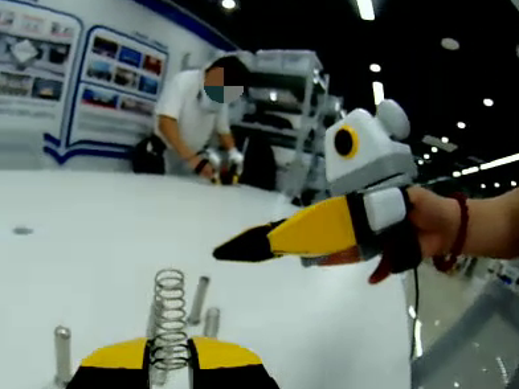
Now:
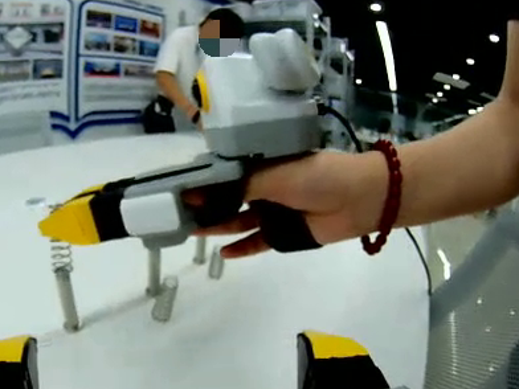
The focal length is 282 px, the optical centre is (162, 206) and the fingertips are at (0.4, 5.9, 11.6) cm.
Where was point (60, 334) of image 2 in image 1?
[49, 388]
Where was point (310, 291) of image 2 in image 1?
[297, 355]
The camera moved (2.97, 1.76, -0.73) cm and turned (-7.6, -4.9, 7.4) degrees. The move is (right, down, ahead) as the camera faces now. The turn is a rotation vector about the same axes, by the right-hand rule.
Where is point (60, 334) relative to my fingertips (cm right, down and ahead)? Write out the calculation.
Match in image 1: (49, 388)
Lens distortion: too large to triangulate
Estimated depth ≈ 20.7 cm
Right of the camera ≈ -8.5 cm
Down from the camera ≈ 10.6 cm
Offset = (right, down, depth) - fingertips = (-8.5, 10.6, 20.7) - (0.4, 5.9, 11.6) = (-8.9, 4.7, 9.1) cm
If I closed now, would that point be between the fingertips? no
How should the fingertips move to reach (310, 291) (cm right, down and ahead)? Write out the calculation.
Match in image 1: (297, 355)
Lens distortion: too large to triangulate
Estimated depth ≈ 26.4 cm
Right of the camera ≈ 16.0 cm
Down from the camera ≈ 9.2 cm
Offset = (right, down, depth) - fingertips = (16.0, 9.2, 26.4) - (0.4, 5.9, 11.6) = (15.6, 3.3, 14.8) cm
If I closed now, would that point be between the fingertips? no
